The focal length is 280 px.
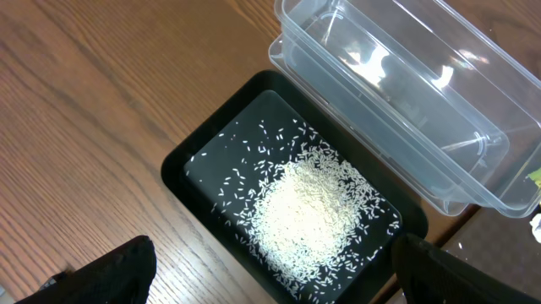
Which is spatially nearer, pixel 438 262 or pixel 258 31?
pixel 438 262

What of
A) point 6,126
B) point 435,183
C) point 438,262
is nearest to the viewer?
point 438,262

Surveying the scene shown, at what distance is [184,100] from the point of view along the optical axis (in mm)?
355

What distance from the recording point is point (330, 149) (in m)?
0.35

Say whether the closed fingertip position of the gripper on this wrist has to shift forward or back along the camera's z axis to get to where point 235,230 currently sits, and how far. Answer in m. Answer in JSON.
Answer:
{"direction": "forward", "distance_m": 0.236}

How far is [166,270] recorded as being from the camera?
322 millimetres

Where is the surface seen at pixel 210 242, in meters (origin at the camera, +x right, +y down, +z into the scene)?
(-0.075, 0.108, 0.328)

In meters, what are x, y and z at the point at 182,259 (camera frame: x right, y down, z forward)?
(-0.108, 0.127, 0.324)

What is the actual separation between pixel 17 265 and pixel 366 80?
483 millimetres

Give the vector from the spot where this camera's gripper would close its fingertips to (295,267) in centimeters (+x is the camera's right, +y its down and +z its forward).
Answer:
(2.8, 10.4, 23.2)

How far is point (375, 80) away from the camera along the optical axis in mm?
368

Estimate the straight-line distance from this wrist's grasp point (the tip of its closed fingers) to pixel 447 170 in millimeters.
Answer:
245

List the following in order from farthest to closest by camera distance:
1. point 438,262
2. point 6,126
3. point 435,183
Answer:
point 6,126 > point 435,183 > point 438,262

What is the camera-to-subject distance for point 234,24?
37.6 centimetres

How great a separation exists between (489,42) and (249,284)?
1.203 ft

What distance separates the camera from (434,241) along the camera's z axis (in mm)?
341

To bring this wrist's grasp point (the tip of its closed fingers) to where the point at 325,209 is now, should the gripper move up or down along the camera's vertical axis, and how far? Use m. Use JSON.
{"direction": "down", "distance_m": 0.036}

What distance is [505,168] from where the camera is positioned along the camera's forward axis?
1.116 ft

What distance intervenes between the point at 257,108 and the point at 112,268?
299 millimetres

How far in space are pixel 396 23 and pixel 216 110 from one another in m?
0.25

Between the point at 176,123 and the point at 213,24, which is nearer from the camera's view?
the point at 176,123

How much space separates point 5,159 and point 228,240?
293 millimetres

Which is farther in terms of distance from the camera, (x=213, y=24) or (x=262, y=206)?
(x=213, y=24)

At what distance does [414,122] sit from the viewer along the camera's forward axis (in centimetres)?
36.3

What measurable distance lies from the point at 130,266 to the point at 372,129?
11.61 inches

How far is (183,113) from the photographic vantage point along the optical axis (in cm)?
35.2

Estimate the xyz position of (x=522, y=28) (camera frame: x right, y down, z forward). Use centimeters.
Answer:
(36.4, -18.1, 39.7)
